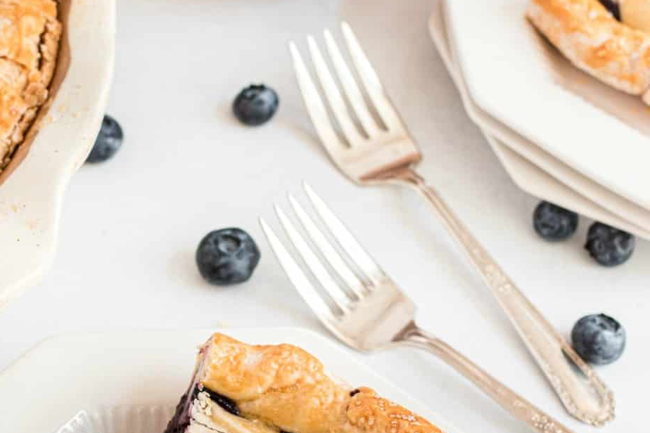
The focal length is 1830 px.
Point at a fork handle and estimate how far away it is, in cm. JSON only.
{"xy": [530, 323], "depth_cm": 53.2}
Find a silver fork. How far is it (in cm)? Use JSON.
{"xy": [396, 160], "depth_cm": 56.5}
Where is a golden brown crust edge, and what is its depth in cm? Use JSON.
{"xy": [359, 432], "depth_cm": 46.8}
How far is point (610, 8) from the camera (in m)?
0.57
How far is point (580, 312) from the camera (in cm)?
54.2
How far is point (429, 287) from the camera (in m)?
0.55
